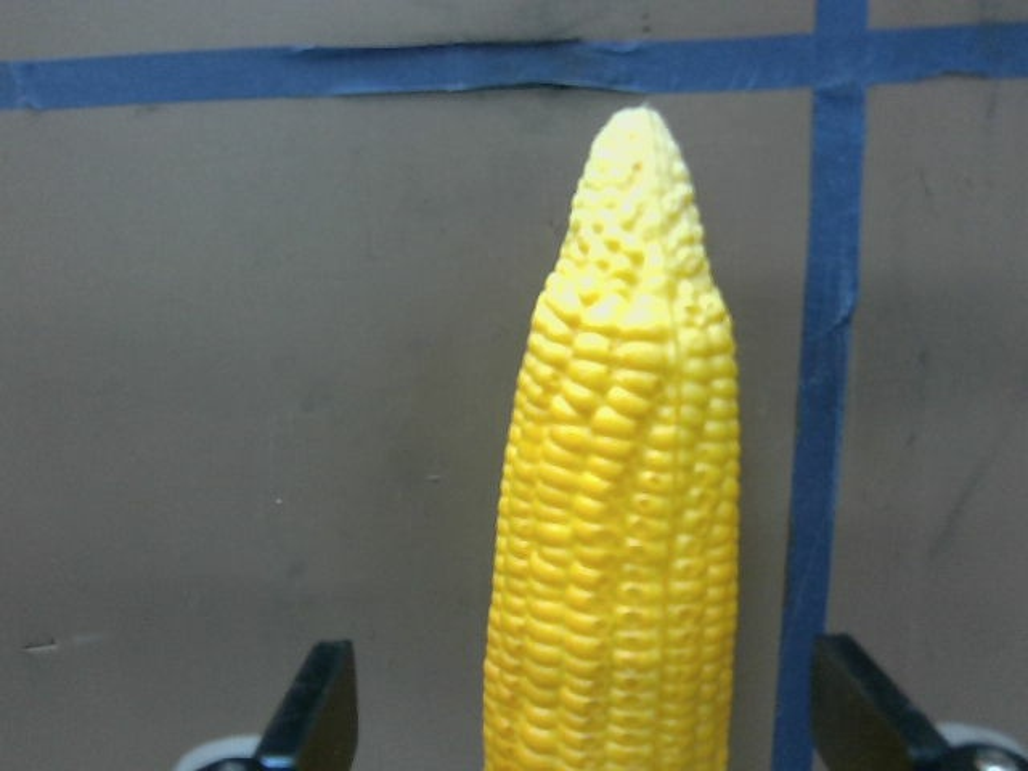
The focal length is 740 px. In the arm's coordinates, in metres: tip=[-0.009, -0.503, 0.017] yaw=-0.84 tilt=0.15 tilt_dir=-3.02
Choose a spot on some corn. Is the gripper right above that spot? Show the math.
Corn: at (612, 611)
Spot straight below the gripper: (575, 654)
Error right in the picture: about 0.007 m
Error up in the picture: about 0.026 m
Picture right, in the arm's axes = (cos(yaw), sin(yaw)) = (cos(-0.84), sin(-0.84)) = (0.667, -0.745)
Picture up, in the arm's axes = (-sin(yaw), cos(yaw)) = (0.745, 0.667)
Move = error right * picture right + error up * picture up = 0.007 * (0.667, -0.745) + 0.026 * (0.745, 0.667) = (0.024, 0.012) m
New position = tip + move = (-0.009, -0.503) + (0.024, 0.012) = (0.015, -0.491) m
Distance to move = sqrt(0.024^2 + 0.012^2) = 0.027 m
Lined up (within 0.02 m)? 0.027 >= 0.02, so no
